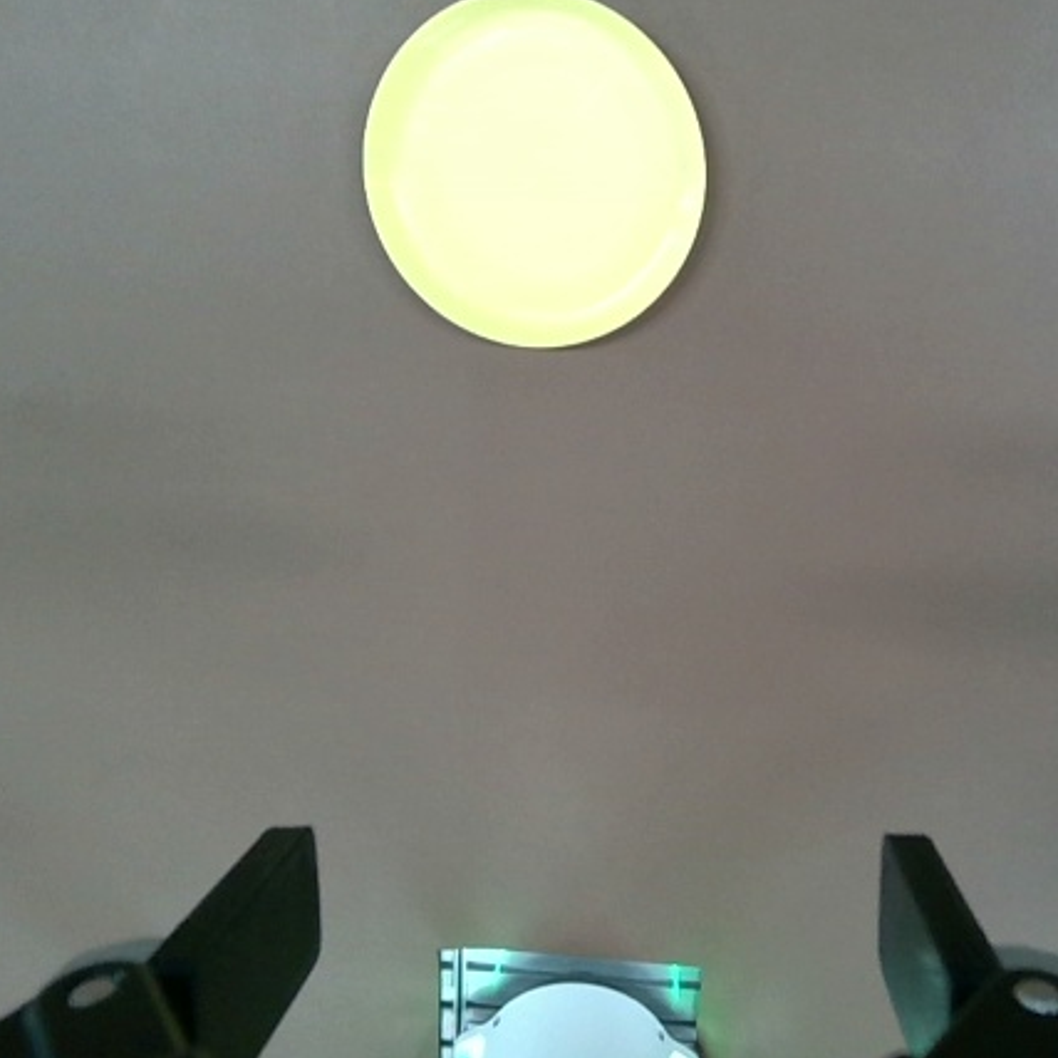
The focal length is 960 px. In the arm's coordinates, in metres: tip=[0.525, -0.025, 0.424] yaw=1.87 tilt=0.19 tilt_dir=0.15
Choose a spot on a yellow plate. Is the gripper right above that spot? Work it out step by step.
Yellow plate: at (531, 135)
Spot straight below the gripper: (667, 396)
Gap right in the image ~ -0.072 m
Gap up in the image ~ 0.146 m
Image right, in the arm's axes = (cos(yaw), sin(yaw)) = (cos(1.87), sin(1.87)) = (-0.295, 0.956)
Image up, in the arm's axes = (-sin(yaw), cos(yaw)) = (-0.956, -0.295)
Move = gap right * image right + gap up * image up = -0.072 * (-0.295, 0.956) + 0.146 * (-0.956, -0.295) = (-0.118, -0.112) m
New position = tip + move = (0.525, -0.025) + (-0.118, -0.112) = (0.407, -0.137) m
Length of the move = sqrt((-0.118)**2 + (-0.112)**2) = 0.163 m
Lined up (within 0.02 m)? 0.163 >= 0.02, so no
